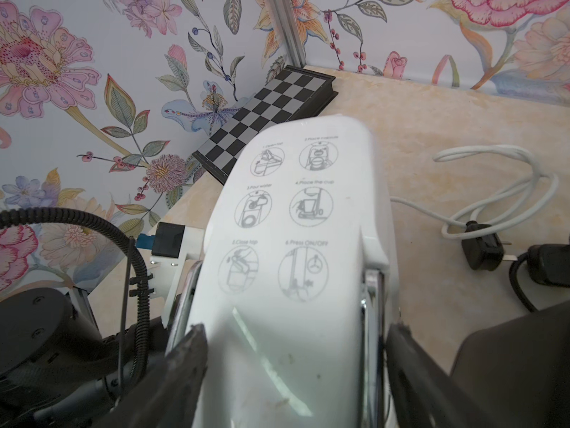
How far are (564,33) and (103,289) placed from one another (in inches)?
33.10

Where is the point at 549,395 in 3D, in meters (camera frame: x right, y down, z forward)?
(0.117, 0.075, 0.103)

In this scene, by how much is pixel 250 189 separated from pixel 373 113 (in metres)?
0.41

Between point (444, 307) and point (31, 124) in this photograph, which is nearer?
point (444, 307)

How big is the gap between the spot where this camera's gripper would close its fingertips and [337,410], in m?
0.02

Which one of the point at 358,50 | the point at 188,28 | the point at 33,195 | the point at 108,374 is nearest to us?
the point at 108,374

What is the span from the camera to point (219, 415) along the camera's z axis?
0.09 metres

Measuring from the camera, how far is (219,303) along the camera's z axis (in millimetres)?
104

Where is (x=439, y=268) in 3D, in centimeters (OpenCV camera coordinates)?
(19.6, 6.4, 29.4)

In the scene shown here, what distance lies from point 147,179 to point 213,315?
51.8 centimetres

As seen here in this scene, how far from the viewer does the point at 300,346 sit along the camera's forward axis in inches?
3.47

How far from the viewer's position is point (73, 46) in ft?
1.25

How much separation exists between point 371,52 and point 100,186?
613 millimetres

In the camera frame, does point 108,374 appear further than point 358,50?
No

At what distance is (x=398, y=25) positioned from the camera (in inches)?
16.72

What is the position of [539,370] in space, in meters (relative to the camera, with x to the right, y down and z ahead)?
(0.127, 0.072, 0.116)

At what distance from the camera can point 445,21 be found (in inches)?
14.71

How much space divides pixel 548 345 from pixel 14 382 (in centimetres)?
29.5

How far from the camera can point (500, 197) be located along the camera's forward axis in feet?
1.00

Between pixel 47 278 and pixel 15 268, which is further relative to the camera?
pixel 47 278

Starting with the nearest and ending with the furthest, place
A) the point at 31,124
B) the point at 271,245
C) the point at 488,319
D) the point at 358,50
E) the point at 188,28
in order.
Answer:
the point at 271,245 < the point at 488,319 < the point at 31,124 < the point at 188,28 < the point at 358,50

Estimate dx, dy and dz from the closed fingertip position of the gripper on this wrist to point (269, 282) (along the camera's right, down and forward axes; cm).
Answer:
(-1.2, -2.1, 0.4)

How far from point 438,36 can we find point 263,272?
0.51 meters

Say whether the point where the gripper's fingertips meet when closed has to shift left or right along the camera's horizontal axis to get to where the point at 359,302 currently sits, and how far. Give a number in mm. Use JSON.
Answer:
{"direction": "right", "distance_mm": 23}

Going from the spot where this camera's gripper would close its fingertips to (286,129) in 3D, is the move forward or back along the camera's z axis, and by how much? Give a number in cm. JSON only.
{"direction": "forward", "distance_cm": 5.2}

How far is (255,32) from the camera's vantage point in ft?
1.83

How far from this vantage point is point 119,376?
20.8 cm
